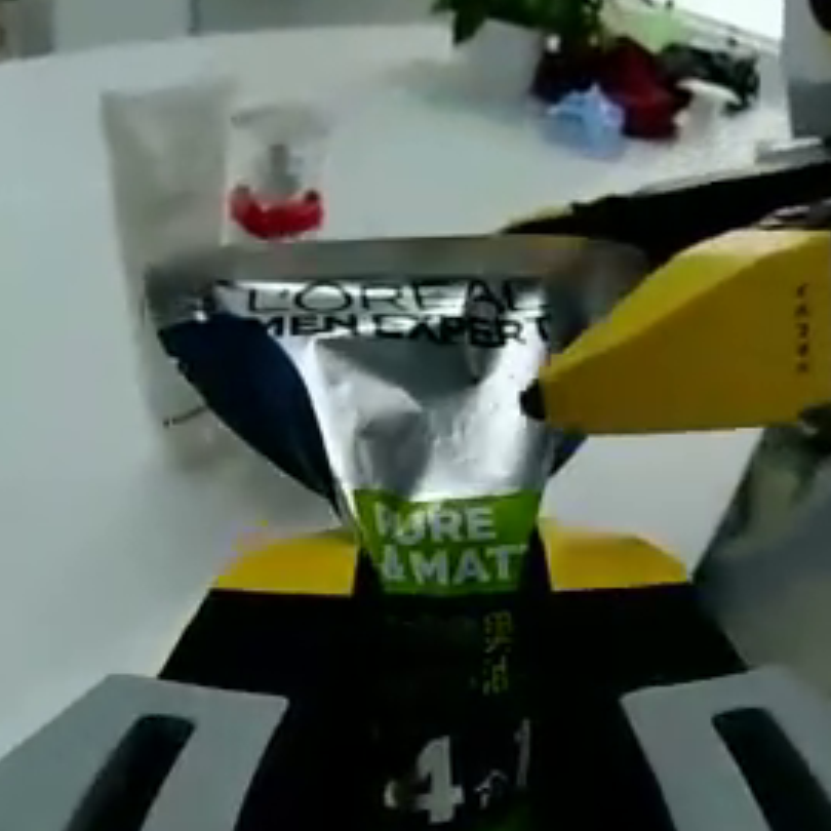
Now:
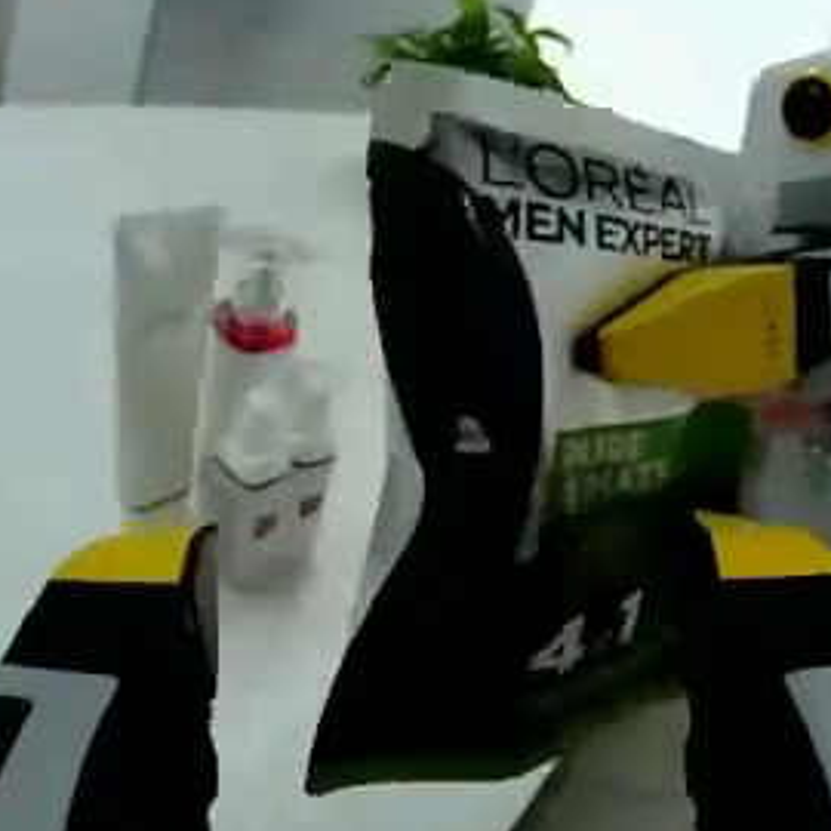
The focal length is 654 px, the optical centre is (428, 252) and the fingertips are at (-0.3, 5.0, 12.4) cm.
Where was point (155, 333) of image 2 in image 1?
[165, 223]
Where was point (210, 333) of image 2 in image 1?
[226, 220]
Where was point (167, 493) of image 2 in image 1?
[201, 400]
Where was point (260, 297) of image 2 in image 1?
[274, 175]
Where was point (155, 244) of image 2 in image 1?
[152, 125]
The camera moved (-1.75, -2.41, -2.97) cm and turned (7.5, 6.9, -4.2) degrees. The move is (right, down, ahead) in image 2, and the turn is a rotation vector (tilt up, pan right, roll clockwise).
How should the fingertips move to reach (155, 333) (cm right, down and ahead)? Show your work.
In image 1: (165, 223)
Lens distortion: large, but it has little effect on this depth
With the camera's turn undone = (165, 223) rotated by (-7.5, -6.9, 4.2) degrees = (68, 286)
Parallax in x = 68 - 155 = -87 px
Pixels from centre = 68 - 428 = -360 px
Depth = (focal length * move right - pixels from centre * move ahead) / parallax = (654 * (-1.75) - (-360) * (-2.97)) / (-87) = (-1144.5 - 1069.2) / (-87) = -2213.7 / (-87) = 25.4 cm
Right of the camera ≈ -11.4 cm
Down from the camera ≈ 3.4 cm
From the fingertips = (right, down, depth) - fingertips = (-11.4, 3.4, 25.4) - (-0.3, 5.0, 12.4) = (-11.1, -1.6, 13.0) cm
Between the fingers? no
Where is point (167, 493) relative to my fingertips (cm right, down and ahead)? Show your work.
In image 1: (201, 400)
Lens distortion: too large to triangulate
Depth by eye ≈ 29.4 cm
Right of the camera ≈ -13.1 cm
Down from the camera ≈ 12.2 cm
From the fingertips = (right, down, depth) - fingertips = (-13.1, 12.2, 29.4) - (-0.3, 5.0, 12.4) = (-12.8, 7.2, 17.0) cm
Between the fingers? no
